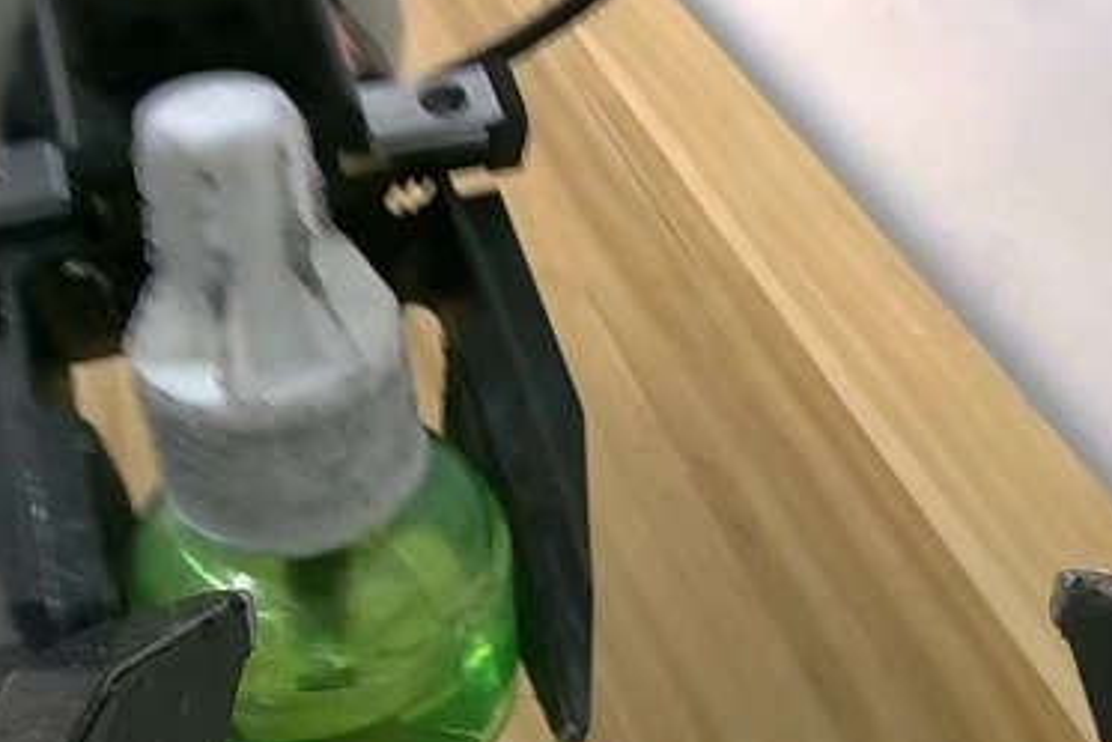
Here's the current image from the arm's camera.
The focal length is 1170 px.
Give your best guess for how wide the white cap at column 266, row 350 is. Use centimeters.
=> Something like 2.5 cm.
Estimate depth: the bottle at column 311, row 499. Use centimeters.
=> It's roughly 11.6 cm from the lens.
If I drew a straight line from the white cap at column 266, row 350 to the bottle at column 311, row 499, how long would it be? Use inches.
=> Around 0.7 in, point to point.
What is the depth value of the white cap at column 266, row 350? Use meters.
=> Roughly 0.104 m.
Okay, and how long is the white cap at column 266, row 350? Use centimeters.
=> Approximately 4.7 cm.
